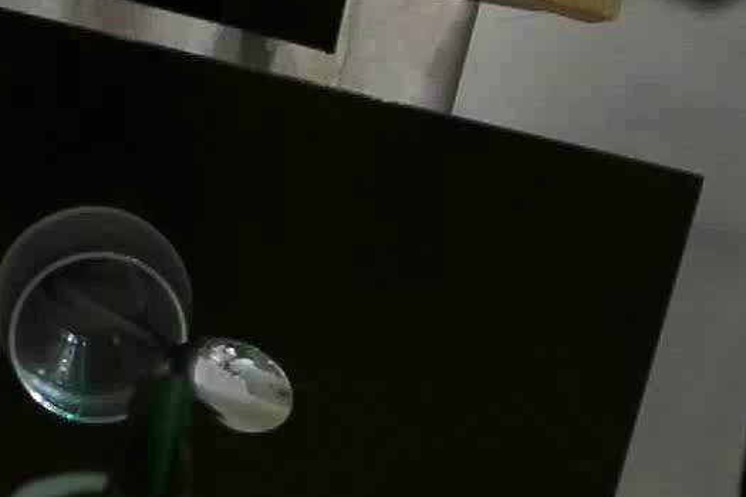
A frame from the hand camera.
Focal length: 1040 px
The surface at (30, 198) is 0mm above the table.
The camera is 517mm above the table.
